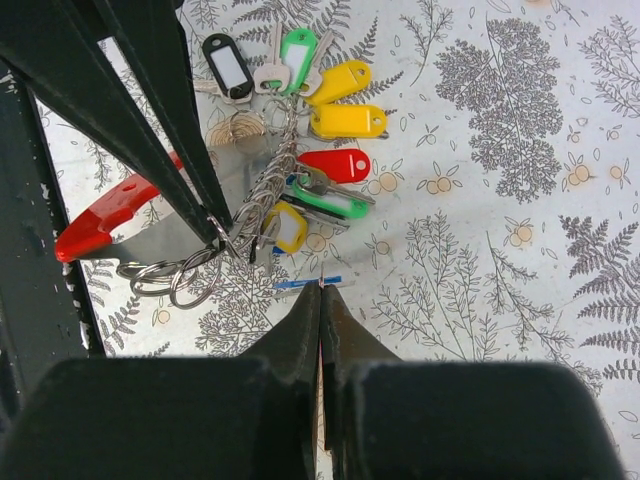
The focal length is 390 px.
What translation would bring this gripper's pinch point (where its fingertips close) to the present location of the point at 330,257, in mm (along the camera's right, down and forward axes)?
(5, -11, 93)

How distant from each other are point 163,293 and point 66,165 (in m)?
0.10

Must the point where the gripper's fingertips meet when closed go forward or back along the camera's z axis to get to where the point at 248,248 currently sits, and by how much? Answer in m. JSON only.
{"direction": "forward", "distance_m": 0.020}

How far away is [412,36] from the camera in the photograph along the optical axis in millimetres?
265

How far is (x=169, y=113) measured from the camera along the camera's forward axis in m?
0.10

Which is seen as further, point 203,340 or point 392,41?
point 392,41

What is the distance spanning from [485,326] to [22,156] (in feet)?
1.00

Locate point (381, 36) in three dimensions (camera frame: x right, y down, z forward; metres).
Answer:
(0.039, -0.141, 0.264)

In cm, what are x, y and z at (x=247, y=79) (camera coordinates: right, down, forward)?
(-4.9, -10.5, 24.9)

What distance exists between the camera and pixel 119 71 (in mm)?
250

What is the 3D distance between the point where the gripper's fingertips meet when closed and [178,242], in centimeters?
6.1

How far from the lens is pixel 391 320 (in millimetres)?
239

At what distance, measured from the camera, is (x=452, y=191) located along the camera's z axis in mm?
252

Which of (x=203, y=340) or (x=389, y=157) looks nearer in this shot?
(x=203, y=340)

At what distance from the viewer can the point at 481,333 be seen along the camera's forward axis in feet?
0.79

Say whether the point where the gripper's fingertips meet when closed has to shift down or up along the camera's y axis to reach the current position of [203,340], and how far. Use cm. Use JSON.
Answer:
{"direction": "down", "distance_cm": 3.8}

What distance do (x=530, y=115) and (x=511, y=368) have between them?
0.28m

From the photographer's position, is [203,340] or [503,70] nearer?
[203,340]

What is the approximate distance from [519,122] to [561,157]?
0.119 feet

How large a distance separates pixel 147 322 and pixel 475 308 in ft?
0.66

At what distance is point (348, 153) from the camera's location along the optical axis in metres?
0.24

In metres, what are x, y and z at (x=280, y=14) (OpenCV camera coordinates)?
(-0.029, -0.155, 0.262)

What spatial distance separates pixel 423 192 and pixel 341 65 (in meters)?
0.10

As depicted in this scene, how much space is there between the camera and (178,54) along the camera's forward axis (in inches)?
3.81

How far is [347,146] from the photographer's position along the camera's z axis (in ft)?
0.83
